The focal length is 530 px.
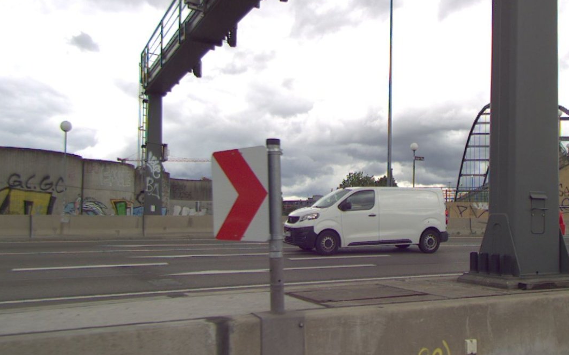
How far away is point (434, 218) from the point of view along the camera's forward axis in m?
15.4

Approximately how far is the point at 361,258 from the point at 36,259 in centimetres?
738

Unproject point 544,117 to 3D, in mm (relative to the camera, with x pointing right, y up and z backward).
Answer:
(2312, 518, -4536)

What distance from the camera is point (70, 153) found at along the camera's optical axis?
87.5 feet

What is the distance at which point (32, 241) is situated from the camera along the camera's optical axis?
16210mm

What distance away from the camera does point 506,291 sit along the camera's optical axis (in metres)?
3.80

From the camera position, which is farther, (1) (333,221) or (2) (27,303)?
(1) (333,221)

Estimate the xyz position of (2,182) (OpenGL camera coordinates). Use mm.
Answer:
(-12097, -269, -24363)

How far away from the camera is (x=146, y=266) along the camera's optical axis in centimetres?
1110

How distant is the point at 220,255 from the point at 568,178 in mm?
24262

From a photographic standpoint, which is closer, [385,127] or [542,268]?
[542,268]

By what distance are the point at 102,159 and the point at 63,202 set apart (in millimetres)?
3720

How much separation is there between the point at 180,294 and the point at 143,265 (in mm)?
3444

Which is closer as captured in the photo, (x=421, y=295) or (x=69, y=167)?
(x=421, y=295)

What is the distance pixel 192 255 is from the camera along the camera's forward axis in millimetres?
13134

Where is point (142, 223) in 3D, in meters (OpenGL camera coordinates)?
(-5.05, -1.62, -19.58)

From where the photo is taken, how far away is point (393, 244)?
662 inches

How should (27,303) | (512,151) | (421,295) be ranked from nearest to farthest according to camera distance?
(421,295)
(512,151)
(27,303)

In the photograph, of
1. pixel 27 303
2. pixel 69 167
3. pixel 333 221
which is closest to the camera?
pixel 27 303

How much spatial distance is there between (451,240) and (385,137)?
8951 mm

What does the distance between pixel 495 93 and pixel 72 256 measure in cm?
1089

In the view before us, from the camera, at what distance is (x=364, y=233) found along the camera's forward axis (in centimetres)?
1473

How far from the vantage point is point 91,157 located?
28621 millimetres
